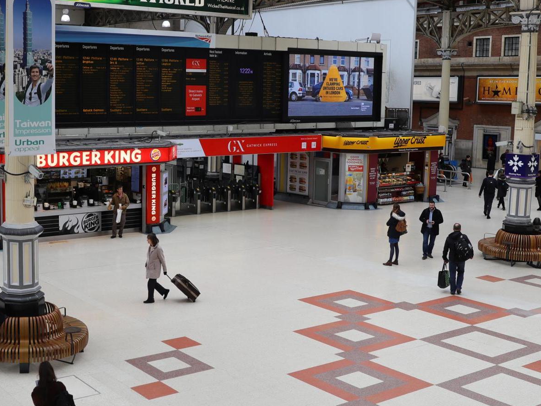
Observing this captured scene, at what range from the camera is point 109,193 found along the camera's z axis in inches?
841

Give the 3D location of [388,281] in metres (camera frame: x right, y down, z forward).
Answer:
(2.40, 1.59, 16.61)

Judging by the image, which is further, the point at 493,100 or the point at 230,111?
the point at 493,100

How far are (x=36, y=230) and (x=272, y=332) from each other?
415 centimetres

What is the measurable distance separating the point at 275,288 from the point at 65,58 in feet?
30.8

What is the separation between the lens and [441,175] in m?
34.0

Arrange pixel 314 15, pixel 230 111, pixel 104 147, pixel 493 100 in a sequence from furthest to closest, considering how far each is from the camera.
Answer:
pixel 493 100, pixel 314 15, pixel 230 111, pixel 104 147

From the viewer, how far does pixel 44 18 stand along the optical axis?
1076cm

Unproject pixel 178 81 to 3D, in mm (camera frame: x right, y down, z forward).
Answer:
(-2727, -3612, 23442)

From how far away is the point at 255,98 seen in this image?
25.5m

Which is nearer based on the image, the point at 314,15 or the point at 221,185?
the point at 221,185

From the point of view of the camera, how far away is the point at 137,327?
42.2ft

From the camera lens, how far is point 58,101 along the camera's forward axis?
21.0 metres

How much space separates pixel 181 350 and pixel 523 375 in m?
4.82

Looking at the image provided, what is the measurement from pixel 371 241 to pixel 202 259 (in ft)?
16.5

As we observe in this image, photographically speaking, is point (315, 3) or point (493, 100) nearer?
point (315, 3)

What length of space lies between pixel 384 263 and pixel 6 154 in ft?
32.3

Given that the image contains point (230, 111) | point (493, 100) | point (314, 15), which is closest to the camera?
point (230, 111)

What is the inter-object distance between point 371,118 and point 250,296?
15.8 metres

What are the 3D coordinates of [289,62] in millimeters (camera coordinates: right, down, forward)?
(606, -4583, 26160)

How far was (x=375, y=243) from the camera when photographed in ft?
67.4

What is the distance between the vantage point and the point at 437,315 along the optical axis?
14327 mm

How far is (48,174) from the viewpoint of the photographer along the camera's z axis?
2057 cm
